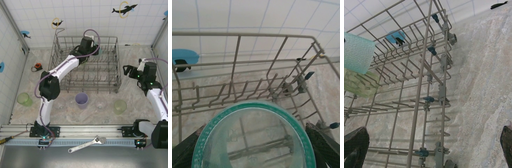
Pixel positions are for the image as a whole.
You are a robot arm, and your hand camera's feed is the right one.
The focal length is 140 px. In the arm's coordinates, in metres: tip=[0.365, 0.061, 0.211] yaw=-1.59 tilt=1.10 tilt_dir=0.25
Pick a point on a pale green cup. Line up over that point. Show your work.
Pale green cup: at (349, 81)
Spot straight below the gripper: (486, 157)
Gap right in the image ~ -0.279 m
Gap up in the image ~ 0.174 m
Image right, in the arm's axes = (cos(yaw), sin(yaw)) = (cos(-1.59), sin(-1.59)) = (-0.019, -1.000)
Image up, in the arm's axes = (-sin(yaw), cos(yaw)) = (1.000, -0.019)
Move = gap right * image right + gap up * image up = -0.279 * (-0.019, -1.000) + 0.174 * (1.000, -0.019) = (0.179, 0.276) m
New position = tip + move = (0.365, 0.061) + (0.179, 0.276) = (0.544, 0.337) m
Length of the move = sqrt(0.179**2 + 0.276**2) = 0.329 m
Already lined up (within 0.02 m)? 0.329 >= 0.02, so no
